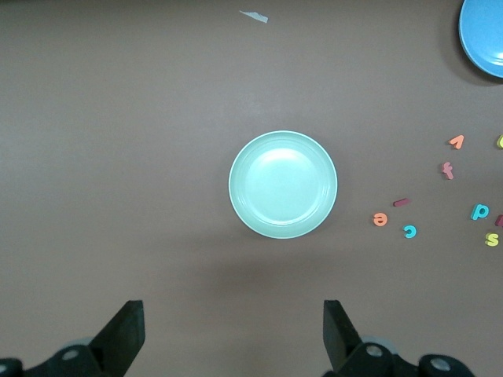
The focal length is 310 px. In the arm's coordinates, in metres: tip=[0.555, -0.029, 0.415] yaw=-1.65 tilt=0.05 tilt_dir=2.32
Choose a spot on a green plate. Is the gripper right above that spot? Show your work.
Green plate: at (284, 176)
Where the gripper would land: (256, 197)
Offset right in the picture ≈ 0.052 m
Offset up in the picture ≈ 0.037 m
Picture right, in the arm's axes = (cos(yaw), sin(yaw)) = (cos(-1.65), sin(-1.65)) = (-0.079, -0.997)
Picture up, in the arm's axes = (-sin(yaw), cos(yaw)) = (0.997, -0.079)
Move = offset right * picture right + offset up * picture up = 0.052 * (-0.079, -0.997) + 0.037 * (0.997, -0.079) = (0.033, -0.055) m
Goal = tip + move = (0.555, -0.029) + (0.033, -0.055) = (0.588, -0.084) m
Length of the move = sqrt(0.033^2 + (-0.055)^2) = 0.064 m
Lined up (within 0.02 m)? 0.064 >= 0.02, so no
